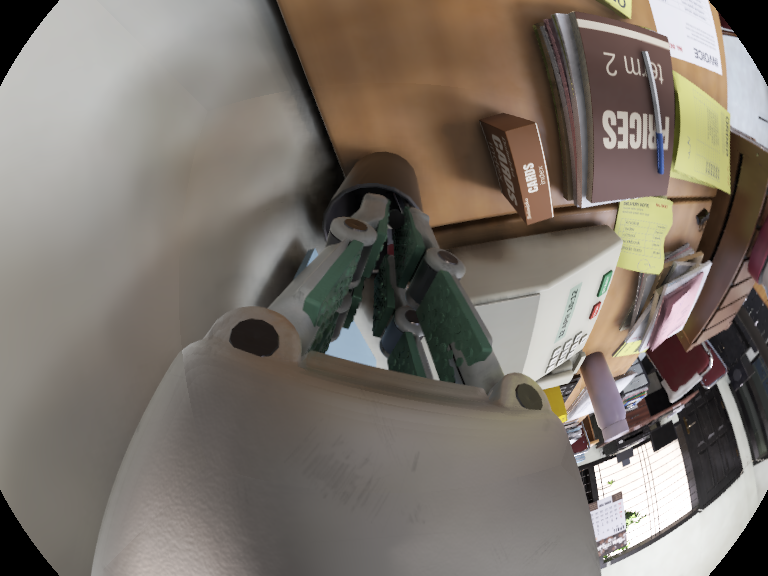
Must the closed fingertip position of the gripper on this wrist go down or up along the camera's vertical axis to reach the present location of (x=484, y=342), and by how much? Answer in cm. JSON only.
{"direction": "down", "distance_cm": 2.8}

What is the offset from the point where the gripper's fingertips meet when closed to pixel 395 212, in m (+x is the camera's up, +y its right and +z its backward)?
(0.020, 0.007, 0.010)

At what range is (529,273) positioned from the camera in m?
0.252

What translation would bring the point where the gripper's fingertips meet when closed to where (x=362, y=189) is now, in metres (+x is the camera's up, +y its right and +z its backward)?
(0.095, -0.022, -0.149)

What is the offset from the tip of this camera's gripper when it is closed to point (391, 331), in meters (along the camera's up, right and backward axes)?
(-0.033, 0.005, 0.021)

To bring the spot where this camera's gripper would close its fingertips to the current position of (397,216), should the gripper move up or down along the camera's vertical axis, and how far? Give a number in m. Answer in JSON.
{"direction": "up", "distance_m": 0.019}

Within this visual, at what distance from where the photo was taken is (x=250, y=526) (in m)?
0.016

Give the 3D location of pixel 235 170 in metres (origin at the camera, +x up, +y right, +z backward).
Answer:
(0.073, -0.093, -0.134)

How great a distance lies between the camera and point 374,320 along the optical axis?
12.2cm

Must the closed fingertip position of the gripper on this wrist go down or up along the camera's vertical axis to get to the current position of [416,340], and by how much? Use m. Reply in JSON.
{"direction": "down", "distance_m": 0.035}

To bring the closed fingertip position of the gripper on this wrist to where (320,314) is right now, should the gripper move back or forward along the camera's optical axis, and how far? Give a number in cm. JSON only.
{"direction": "back", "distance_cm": 7.3}

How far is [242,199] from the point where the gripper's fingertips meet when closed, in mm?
96

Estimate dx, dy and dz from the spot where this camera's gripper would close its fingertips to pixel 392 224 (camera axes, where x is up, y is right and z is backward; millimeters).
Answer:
(15, 6, 9)

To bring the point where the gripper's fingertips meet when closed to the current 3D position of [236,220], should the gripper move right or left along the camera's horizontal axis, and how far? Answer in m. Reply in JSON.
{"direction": "left", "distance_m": 0.085}

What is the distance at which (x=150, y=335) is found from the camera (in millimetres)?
73

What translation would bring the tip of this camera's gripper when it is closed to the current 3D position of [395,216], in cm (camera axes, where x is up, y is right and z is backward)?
(1.9, 0.7, 1.0)

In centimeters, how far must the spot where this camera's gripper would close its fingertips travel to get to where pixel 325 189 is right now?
18.2
